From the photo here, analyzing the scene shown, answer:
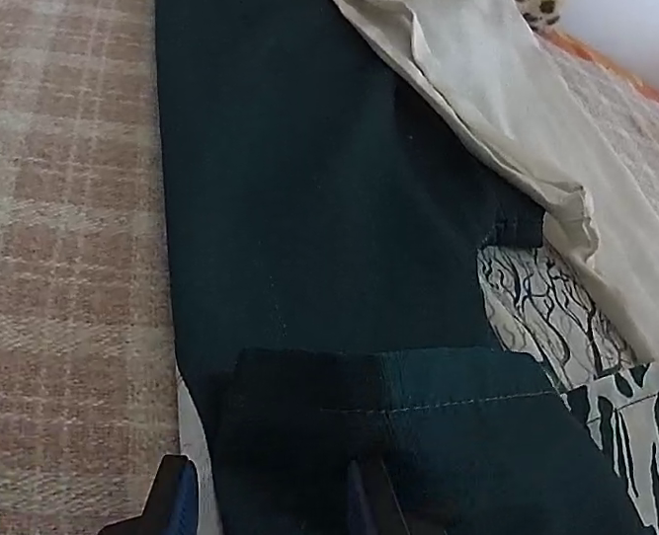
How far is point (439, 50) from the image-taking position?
0.290 metres

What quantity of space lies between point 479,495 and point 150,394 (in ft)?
0.257

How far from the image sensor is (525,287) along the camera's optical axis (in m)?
0.218

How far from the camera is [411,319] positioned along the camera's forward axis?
16.8 centimetres

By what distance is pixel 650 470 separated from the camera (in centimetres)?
17.1

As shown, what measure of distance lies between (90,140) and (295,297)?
0.273 feet

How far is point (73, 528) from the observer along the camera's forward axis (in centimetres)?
10.8

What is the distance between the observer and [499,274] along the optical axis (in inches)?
8.57

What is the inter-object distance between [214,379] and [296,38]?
168mm

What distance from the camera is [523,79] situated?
355 mm

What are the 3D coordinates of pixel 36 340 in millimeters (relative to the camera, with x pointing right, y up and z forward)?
(-69, -16, 130)

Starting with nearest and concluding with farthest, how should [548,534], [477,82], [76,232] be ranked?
[548,534]
[76,232]
[477,82]

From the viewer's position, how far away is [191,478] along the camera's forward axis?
0.103 m

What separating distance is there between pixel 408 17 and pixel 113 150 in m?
0.171

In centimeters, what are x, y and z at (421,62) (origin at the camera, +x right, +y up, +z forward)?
(4.3, 9.5, 26.7)

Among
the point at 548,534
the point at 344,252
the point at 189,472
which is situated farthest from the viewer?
the point at 344,252

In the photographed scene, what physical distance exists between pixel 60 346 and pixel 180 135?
0.084 metres

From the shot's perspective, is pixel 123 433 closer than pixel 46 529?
No

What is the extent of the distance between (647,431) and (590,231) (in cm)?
8.4

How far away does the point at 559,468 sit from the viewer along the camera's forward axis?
0.132 meters

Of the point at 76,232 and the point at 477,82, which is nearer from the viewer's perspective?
the point at 76,232

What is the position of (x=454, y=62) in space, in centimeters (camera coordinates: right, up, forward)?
(6.5, 10.5, 29.3)

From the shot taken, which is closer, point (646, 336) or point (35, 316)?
point (35, 316)
